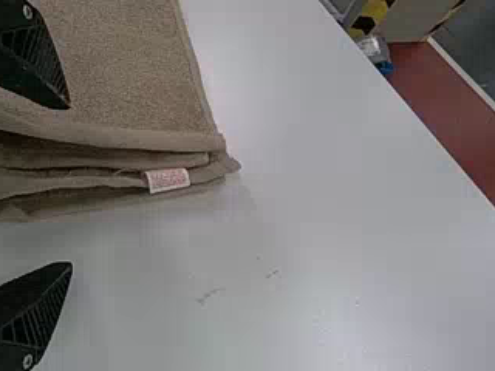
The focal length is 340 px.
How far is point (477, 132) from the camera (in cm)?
204.9
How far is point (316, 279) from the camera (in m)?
0.24
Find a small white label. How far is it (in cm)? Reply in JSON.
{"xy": [167, 180], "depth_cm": 22.3}
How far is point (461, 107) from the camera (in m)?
2.15
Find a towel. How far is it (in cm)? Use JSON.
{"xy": [122, 76], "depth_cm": 27.3}
